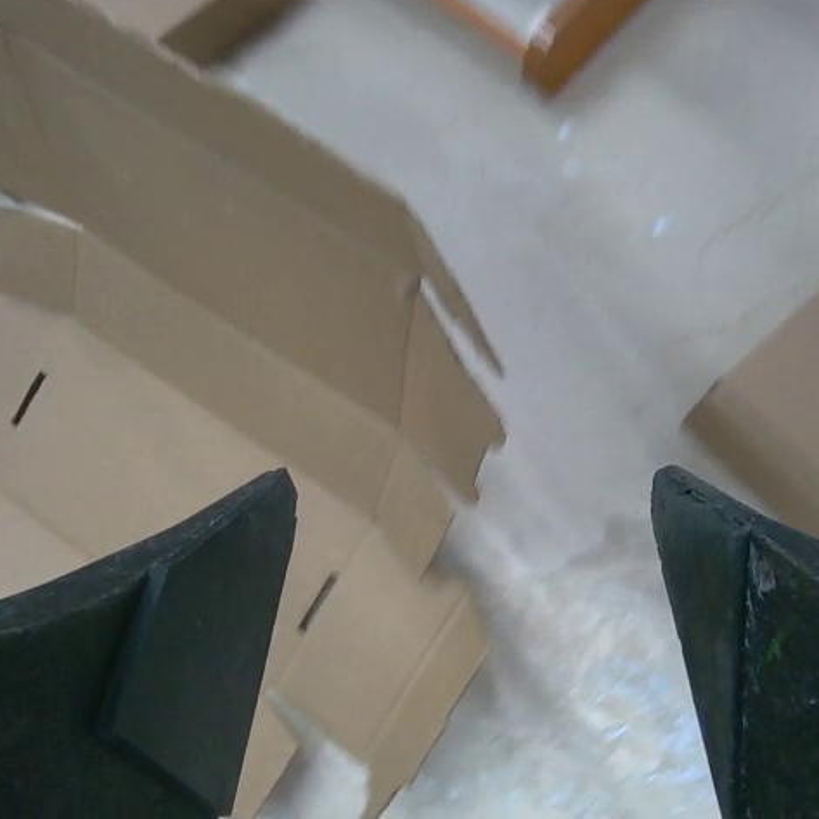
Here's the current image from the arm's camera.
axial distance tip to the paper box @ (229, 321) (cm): 13.1
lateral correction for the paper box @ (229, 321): left
